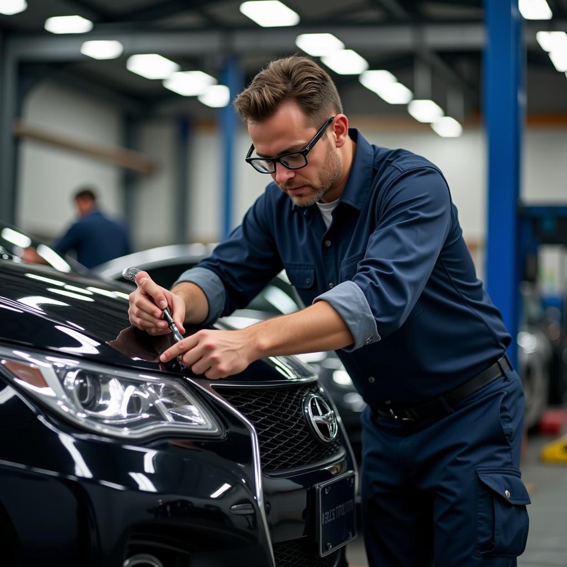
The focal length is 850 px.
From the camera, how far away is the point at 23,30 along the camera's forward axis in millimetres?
11539

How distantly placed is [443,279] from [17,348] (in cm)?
91

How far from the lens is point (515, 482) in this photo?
1.88m

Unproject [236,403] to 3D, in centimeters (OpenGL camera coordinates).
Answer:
(-9, -24, -167)

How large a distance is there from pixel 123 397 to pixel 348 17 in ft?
38.7

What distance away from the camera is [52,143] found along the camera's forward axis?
47.1ft

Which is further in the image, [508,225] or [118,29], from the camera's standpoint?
[118,29]

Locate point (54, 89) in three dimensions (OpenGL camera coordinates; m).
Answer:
(-4.21, 3.56, -15.66)

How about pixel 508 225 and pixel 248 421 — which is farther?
pixel 508 225

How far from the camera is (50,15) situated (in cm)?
1202

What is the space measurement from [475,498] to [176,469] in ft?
2.40

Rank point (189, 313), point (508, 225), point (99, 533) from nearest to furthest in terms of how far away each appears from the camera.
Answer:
1. point (99, 533)
2. point (189, 313)
3. point (508, 225)

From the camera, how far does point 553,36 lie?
1016cm

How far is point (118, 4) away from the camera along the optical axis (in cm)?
1143

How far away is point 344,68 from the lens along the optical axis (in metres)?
11.9

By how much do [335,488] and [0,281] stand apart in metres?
0.83

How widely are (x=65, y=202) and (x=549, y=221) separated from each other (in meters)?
11.9

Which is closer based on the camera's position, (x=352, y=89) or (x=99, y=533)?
(x=99, y=533)

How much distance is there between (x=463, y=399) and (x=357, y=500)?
1.75 ft

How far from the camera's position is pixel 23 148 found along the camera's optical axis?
578 inches

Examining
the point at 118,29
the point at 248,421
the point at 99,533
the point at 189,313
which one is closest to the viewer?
the point at 99,533

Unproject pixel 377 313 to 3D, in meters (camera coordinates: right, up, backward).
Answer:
(0.17, -0.05, -1.58)

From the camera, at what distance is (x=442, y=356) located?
1883 millimetres
